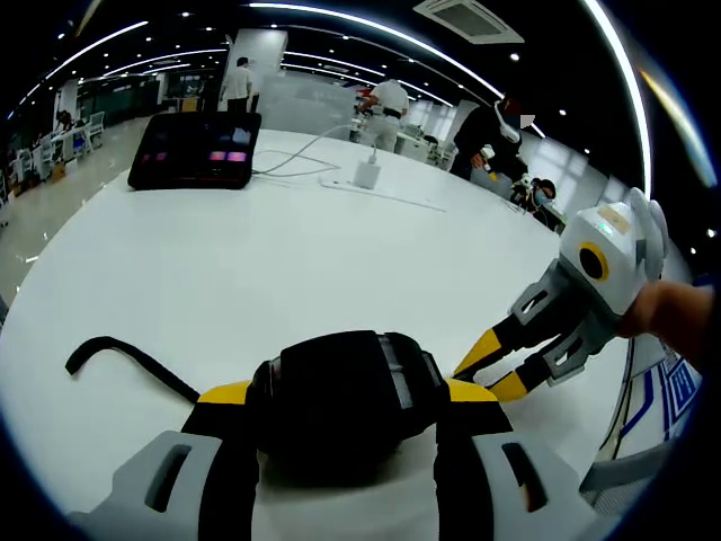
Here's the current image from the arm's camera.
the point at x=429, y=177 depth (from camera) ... 31.9 inches
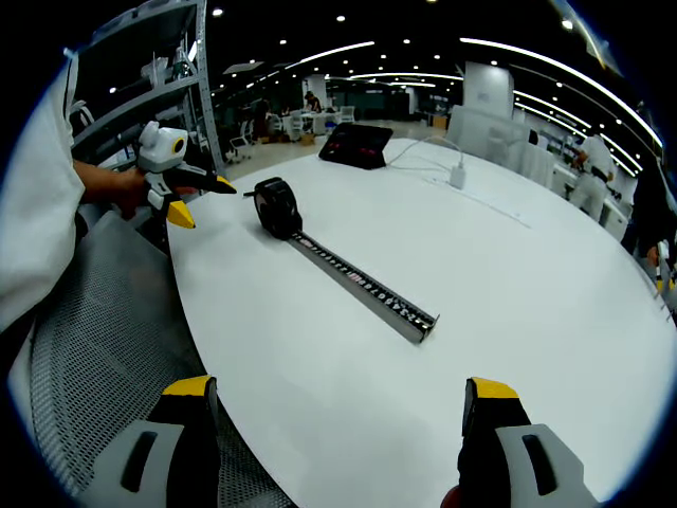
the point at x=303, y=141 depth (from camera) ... 155.3 inches
